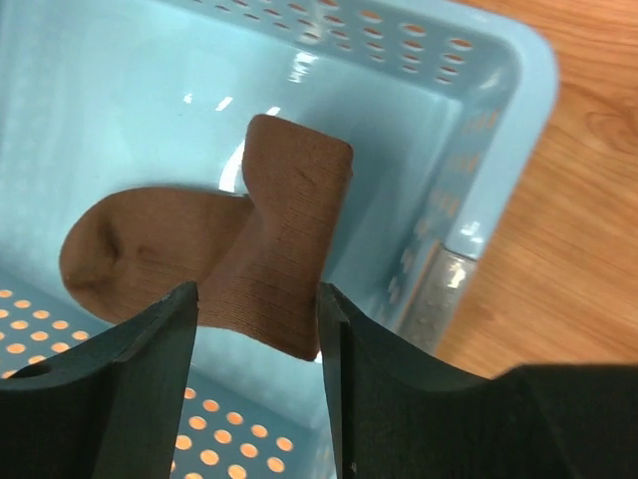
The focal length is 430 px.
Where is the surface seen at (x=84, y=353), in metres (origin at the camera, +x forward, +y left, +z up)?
(0.080, 0.046, -0.023)

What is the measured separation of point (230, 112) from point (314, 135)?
0.268 ft

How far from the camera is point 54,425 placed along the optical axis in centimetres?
5.2

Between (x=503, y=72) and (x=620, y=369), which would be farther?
(x=503, y=72)

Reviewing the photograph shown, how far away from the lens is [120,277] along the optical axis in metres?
0.228

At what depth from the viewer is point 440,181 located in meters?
0.191

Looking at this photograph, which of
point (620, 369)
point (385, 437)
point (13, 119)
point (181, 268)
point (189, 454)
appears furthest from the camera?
point (13, 119)

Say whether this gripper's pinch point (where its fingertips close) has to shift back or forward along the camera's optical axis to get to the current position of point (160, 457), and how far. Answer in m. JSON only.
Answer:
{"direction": "back", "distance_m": 0.044}

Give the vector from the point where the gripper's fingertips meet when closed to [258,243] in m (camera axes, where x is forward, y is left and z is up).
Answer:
(0.017, 0.002, 0.017)

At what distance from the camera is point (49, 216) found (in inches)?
10.04

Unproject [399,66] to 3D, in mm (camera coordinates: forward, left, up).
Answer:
(186, -34, 74)

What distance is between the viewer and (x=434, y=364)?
0.267ft

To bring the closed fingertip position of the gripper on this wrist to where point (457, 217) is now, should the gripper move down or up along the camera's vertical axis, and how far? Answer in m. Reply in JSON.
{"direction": "up", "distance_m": 0.025}

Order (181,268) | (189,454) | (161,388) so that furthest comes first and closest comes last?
(181,268) → (189,454) → (161,388)

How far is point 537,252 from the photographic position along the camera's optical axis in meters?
0.209

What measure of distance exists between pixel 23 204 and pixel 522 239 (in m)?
0.290

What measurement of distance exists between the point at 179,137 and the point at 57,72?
9.0 cm

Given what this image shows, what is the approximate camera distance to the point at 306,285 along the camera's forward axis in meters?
0.157

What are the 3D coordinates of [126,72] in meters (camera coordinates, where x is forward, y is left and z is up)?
(0.230, 0.109, 0.094)

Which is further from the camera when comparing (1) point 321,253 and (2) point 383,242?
(2) point 383,242

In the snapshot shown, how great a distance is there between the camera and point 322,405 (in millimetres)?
239

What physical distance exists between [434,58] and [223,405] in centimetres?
19.7

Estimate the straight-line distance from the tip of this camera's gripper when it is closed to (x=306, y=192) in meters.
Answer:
0.042

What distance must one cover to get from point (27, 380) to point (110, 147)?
0.688ft

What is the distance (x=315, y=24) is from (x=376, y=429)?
0.500ft

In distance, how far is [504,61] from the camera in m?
0.130

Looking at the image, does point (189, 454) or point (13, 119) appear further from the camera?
point (13, 119)
